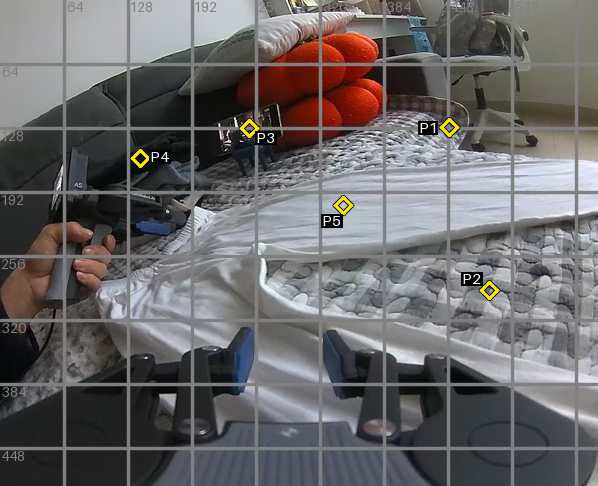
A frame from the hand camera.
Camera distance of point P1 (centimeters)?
approx. 66.9 centimetres
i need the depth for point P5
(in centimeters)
approx. 32.8 centimetres
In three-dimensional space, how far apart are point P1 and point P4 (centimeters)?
approx. 66.8 centimetres
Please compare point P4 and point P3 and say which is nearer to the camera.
point P4
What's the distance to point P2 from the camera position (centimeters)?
approx. 18.0 centimetres
